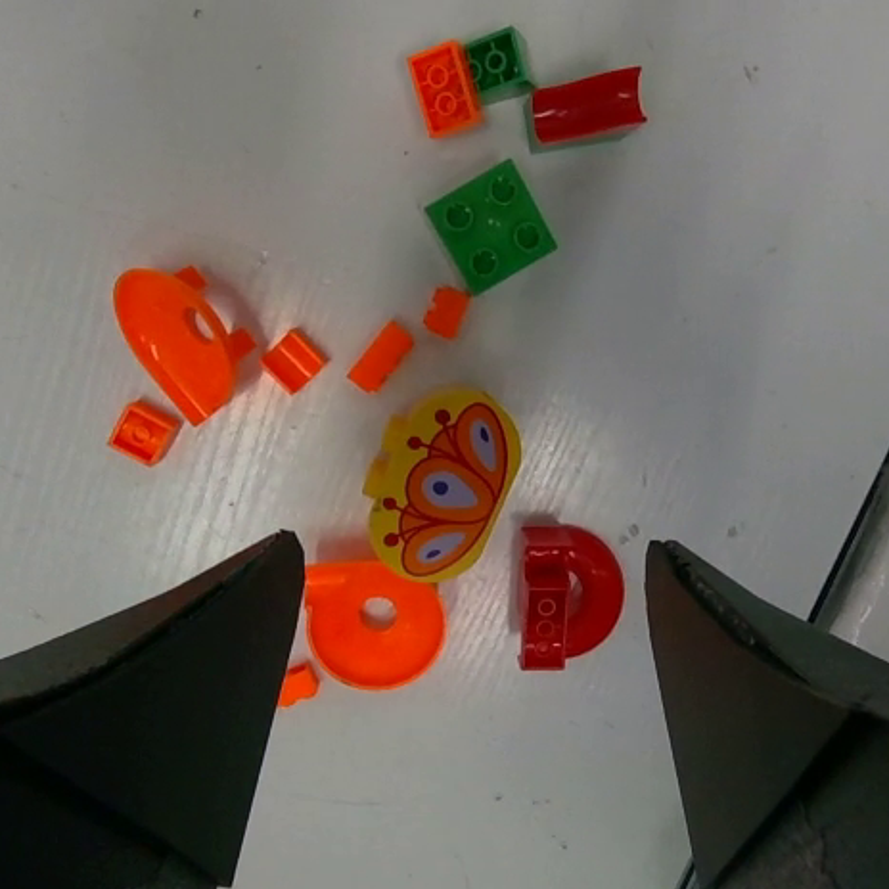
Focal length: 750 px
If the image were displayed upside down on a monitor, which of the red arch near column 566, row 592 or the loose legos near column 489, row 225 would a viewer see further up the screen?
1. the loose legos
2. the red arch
2. the red arch

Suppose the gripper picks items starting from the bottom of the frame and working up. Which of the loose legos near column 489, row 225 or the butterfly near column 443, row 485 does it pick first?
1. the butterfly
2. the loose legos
1. the butterfly

